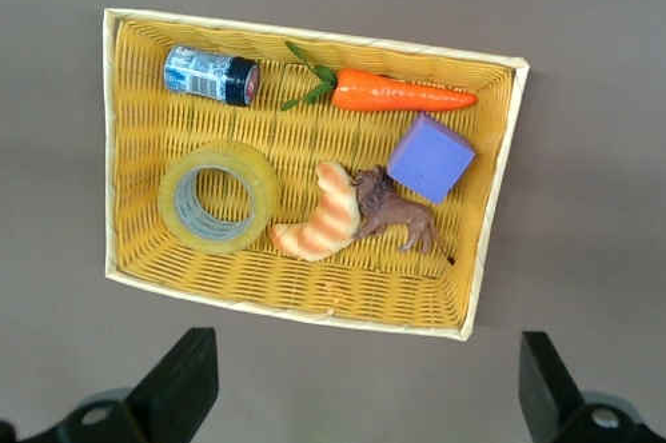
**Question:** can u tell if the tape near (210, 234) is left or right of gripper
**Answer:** Left.

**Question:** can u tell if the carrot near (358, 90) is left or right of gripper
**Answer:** Left.

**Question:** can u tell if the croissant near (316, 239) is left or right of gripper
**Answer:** Left.

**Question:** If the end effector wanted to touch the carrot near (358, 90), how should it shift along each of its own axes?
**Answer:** Left: 34 millimeters, up: 83 millimeters and forward: 350 millimeters.

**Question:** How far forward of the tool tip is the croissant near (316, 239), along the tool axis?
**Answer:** 374 millimeters.

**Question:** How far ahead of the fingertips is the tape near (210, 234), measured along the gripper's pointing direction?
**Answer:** 374 millimeters.

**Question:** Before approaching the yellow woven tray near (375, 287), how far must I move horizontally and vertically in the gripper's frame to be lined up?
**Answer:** Left: 21 millimeters and down: 130 millimeters.

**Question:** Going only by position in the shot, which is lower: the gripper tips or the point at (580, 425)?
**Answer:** The point at (580, 425).

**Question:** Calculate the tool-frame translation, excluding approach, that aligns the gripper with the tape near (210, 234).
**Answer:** Left: 193 millimeters and down: 66 millimeters.

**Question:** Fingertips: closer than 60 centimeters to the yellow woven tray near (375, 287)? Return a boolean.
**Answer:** True

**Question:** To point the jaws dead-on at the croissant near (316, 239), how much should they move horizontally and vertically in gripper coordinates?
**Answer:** Left: 81 millimeters and down: 72 millimeters.

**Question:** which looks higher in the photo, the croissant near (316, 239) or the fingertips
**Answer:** The croissant near (316, 239).

